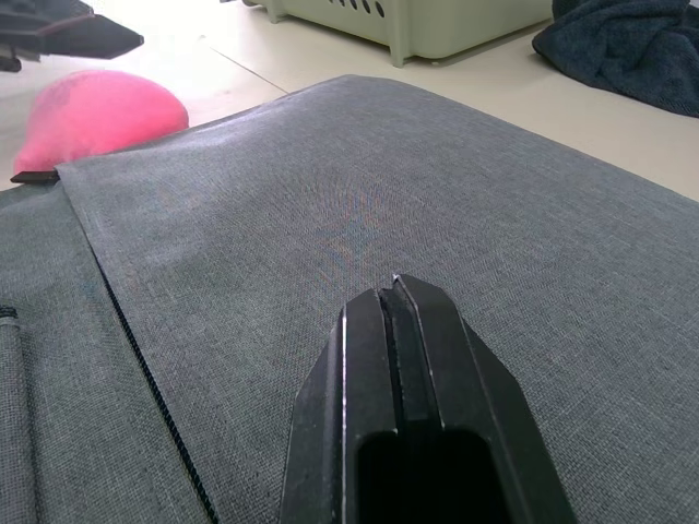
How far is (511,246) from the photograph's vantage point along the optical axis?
0.406 feet

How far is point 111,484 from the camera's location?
80mm

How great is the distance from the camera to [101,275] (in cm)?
12.7

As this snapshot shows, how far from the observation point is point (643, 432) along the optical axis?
82 millimetres

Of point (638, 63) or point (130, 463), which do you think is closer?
point (130, 463)

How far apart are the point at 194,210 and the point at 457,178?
0.091m

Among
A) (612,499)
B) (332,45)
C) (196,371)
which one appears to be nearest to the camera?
(612,499)

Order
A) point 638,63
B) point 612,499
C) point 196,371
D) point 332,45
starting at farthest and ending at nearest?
1. point 332,45
2. point 638,63
3. point 196,371
4. point 612,499

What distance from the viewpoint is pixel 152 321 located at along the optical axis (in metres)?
0.108

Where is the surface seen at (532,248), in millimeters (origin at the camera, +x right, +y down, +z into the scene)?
(52, -3, 123)

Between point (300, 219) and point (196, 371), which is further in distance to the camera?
point (300, 219)

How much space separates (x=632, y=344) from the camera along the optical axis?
0.097 meters

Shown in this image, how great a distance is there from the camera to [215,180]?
0.156 meters

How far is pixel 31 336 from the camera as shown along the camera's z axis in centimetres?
11.2

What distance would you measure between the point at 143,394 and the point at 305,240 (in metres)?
0.059

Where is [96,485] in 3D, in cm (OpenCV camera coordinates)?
(-4.8, 4.3, 8.0)

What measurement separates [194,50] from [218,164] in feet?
1.160

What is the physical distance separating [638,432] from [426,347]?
0.052m

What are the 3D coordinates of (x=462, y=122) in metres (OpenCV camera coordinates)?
(0.050, -0.061, 0.191)

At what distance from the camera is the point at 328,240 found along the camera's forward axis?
5.05 inches

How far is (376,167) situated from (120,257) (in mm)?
91

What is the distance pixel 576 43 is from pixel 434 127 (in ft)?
0.848

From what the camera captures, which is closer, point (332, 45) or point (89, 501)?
point (89, 501)
